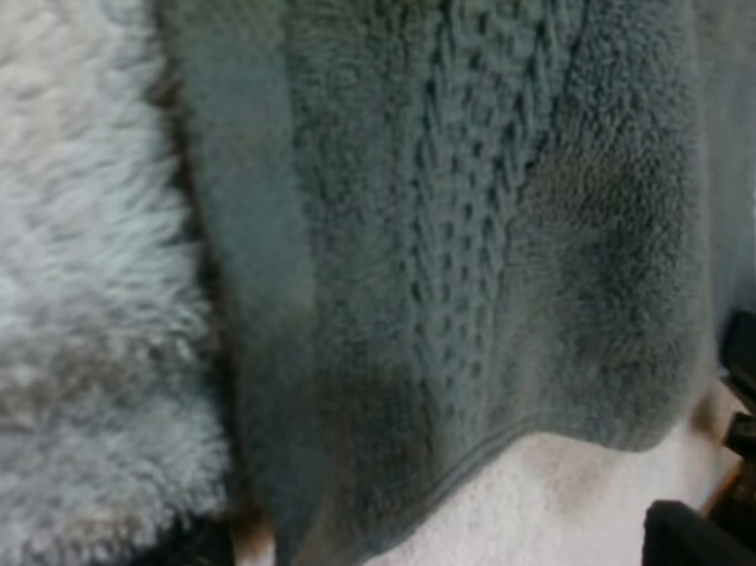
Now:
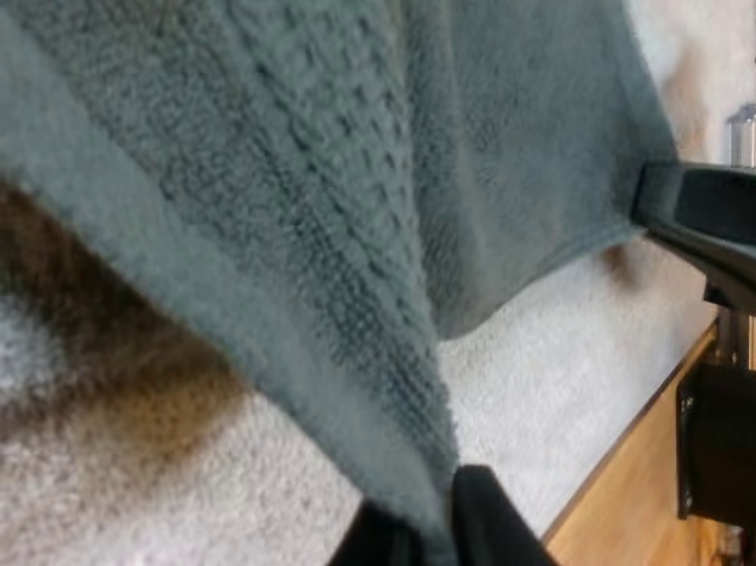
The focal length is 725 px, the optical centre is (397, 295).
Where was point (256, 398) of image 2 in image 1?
hidden
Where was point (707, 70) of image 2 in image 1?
out of view
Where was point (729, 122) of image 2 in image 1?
out of view
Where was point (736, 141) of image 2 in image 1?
out of view
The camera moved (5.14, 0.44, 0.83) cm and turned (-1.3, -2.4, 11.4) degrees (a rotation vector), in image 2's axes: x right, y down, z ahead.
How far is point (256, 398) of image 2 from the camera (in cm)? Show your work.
In image 1: hidden, so can't triangulate
Estimated depth: about 15.3 cm
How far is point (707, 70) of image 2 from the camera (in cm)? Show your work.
In image 1: out of view, so can't triangulate
Estimated depth: about 38.6 cm
